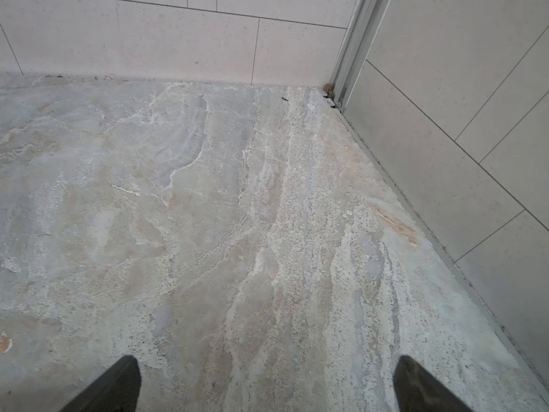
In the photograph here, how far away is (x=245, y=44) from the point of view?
402 millimetres

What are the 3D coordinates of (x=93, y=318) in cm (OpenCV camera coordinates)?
(-11.7, 6.8, 16.3)

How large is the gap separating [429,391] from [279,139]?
0.933ft

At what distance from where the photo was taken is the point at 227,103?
0.35 metres

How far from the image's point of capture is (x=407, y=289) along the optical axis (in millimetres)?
226

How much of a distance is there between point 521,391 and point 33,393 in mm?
315

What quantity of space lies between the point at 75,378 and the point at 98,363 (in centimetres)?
1.2

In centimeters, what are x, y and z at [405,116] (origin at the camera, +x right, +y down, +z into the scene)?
(16.8, -10.7, 35.1)

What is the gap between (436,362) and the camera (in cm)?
19.2

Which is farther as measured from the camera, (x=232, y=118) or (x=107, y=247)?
(x=232, y=118)

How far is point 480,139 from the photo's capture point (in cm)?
27.0

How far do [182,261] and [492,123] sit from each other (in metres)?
0.30

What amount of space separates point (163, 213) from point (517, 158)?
0.32 m

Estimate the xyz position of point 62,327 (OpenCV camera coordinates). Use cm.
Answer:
(-13.3, 7.1, 15.6)

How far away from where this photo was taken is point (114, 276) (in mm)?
182

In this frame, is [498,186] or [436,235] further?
[436,235]

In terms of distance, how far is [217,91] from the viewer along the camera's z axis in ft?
1.22

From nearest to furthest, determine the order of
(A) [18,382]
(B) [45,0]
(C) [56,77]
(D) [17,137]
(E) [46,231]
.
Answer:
(A) [18,382], (E) [46,231], (D) [17,137], (B) [45,0], (C) [56,77]

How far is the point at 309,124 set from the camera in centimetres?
36.5

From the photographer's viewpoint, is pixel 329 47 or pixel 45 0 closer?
pixel 45 0

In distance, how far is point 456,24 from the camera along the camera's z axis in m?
0.29

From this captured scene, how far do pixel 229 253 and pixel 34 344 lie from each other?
13.1 centimetres

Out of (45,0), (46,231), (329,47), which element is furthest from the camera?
(329,47)
